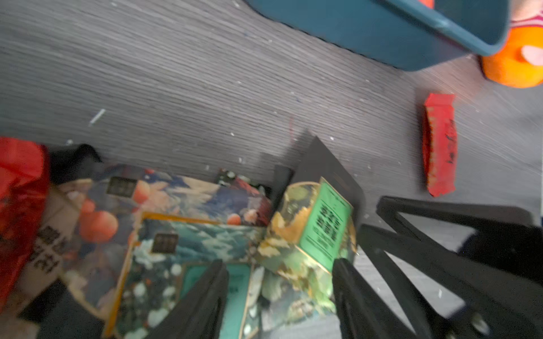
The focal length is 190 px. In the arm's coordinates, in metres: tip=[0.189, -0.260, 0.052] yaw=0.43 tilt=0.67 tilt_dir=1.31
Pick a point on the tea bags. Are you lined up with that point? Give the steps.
Tea bags: pixel (188, 234)
Going straight down, the gripper lands at: (267, 263)
Offset right in the image ~ -0.039 m
Offset up in the image ~ 0.018 m
Image right, in the arm's axes = (cos(yaw), sin(yaw)) = (cos(0.43), sin(0.43)) = (0.909, 0.417)
Image up, in the arm's axes = (-sin(yaw), cos(yaw)) = (-0.417, 0.909)
Move = offset right * image right + offset up * image up = -0.039 * (0.909, 0.417) + 0.018 * (-0.417, 0.909) = (-0.043, 0.000) m
New position = tip + move = (0.189, -0.260) + (-0.043, 0.000) = (0.146, -0.260) m
Length of the move = sqrt((-0.043)**2 + 0.000**2) = 0.043 m
Lined up (within 0.02 m)? 0.043 >= 0.02, so no
